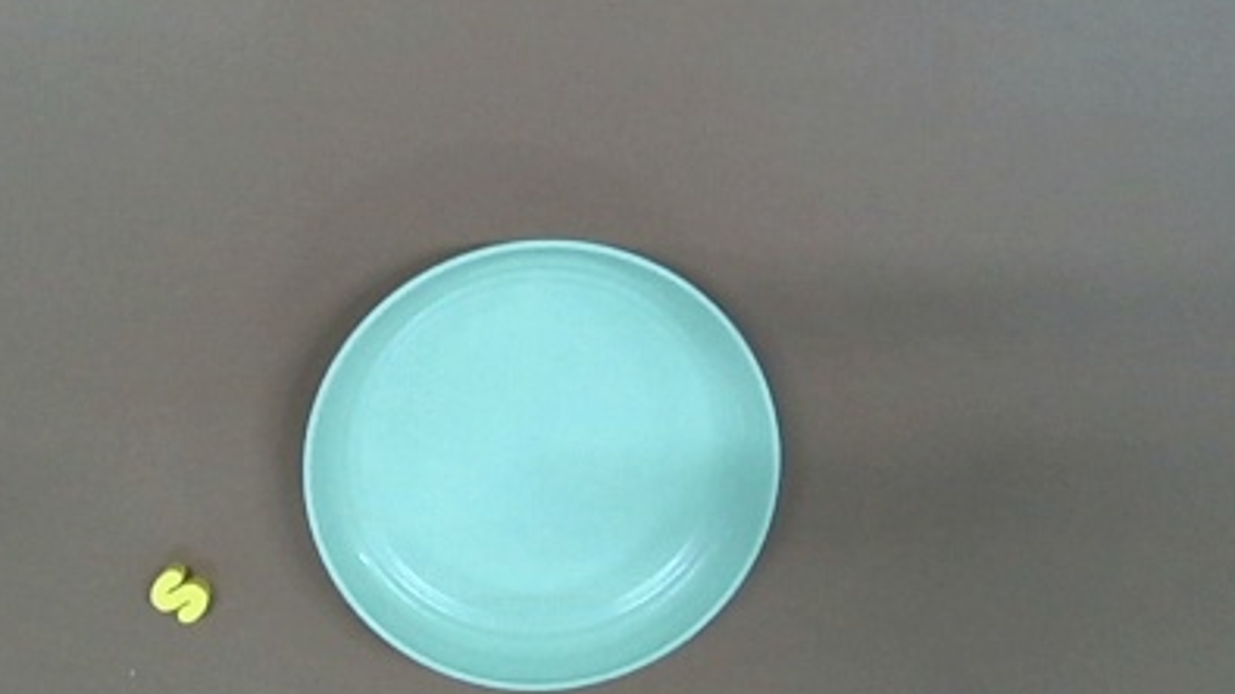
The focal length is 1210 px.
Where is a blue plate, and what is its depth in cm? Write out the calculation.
Pixel: (542, 457)
Edges: (304, 465), (776, 465)
Size in the image = 776 - 304 = 472 px
True size ~ 19.8 cm
Depth = focal length * true size / size in the image = 1210 * 19.8 / 472 = 50.8 cm
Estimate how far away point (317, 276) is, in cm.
50.4
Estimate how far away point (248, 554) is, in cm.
53.0
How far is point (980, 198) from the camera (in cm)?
51.5
